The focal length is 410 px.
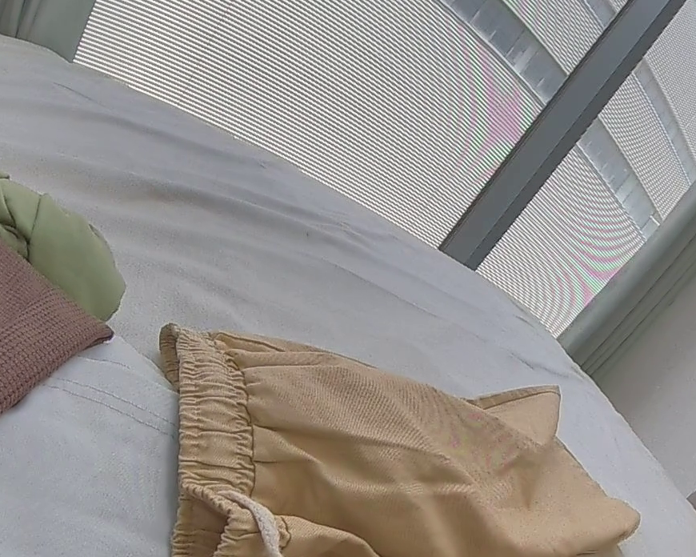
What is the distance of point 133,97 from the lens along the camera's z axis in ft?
2.638

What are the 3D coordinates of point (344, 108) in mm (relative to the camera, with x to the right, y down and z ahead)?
(-11, -497, 1220)

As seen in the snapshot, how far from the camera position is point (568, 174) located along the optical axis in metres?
1.465

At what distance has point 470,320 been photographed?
0.741 m

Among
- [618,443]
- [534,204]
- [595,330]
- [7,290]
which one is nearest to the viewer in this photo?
[7,290]

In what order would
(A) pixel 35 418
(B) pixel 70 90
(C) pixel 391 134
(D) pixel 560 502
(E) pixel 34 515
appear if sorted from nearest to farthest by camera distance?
(E) pixel 34 515 < (A) pixel 35 418 < (D) pixel 560 502 < (B) pixel 70 90 < (C) pixel 391 134

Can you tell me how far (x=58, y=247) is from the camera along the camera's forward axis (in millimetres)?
190

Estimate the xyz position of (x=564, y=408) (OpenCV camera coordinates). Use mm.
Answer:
(383, 210, 650)

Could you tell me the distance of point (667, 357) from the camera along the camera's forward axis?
1.684 metres

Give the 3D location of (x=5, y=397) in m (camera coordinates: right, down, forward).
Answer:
(-0.114, 0.032, 0.109)

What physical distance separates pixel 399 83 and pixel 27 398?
1302mm

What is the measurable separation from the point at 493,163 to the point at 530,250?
36.9cm

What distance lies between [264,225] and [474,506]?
1.324 ft

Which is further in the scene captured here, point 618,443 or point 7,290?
point 618,443

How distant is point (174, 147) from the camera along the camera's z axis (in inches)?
23.25

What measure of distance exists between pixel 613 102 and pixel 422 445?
166.5cm

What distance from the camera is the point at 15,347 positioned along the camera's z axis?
0.415 ft

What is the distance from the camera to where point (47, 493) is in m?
0.099

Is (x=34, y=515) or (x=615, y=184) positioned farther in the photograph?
(x=615, y=184)

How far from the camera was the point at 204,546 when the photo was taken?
0.120 metres

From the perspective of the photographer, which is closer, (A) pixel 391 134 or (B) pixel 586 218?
(A) pixel 391 134

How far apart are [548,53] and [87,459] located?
5.432ft

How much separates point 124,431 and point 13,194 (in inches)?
5.86
